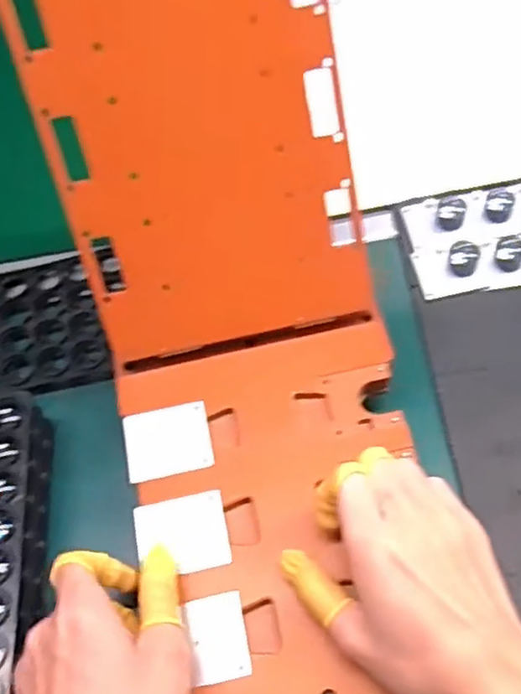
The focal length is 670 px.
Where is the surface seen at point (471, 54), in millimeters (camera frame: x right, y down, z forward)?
(180, -240, 602)

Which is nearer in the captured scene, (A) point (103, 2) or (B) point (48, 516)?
(A) point (103, 2)

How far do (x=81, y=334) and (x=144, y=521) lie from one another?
0.538 ft

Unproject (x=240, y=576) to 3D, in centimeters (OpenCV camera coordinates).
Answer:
(-1.1, 12.4, 34.7)

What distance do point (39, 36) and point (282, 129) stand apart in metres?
0.125

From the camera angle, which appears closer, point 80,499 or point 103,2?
point 103,2

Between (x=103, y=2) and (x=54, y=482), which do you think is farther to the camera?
(x=54, y=482)

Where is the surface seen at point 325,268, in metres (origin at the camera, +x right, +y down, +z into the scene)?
(0.041, -0.044, 0.419)

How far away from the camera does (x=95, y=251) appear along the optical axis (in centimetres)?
40.2

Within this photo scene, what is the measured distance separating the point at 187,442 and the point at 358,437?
0.330 ft

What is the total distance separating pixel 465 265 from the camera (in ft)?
1.557

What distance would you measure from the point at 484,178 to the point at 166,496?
1.129 ft

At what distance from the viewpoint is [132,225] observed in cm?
40.2

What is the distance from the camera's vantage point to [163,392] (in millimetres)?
422

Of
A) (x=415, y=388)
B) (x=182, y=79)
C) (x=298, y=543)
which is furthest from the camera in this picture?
(x=415, y=388)

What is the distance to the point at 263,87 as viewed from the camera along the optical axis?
1.301 feet

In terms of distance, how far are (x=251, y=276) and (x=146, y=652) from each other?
0.221 m

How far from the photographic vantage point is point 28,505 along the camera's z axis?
0.394 meters

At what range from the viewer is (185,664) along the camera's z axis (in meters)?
0.297

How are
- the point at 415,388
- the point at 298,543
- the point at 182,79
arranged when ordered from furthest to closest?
the point at 415,388 → the point at 182,79 → the point at 298,543

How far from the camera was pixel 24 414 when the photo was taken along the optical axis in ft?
1.374

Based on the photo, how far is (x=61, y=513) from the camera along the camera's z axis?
424 mm

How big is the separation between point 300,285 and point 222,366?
7.0 cm
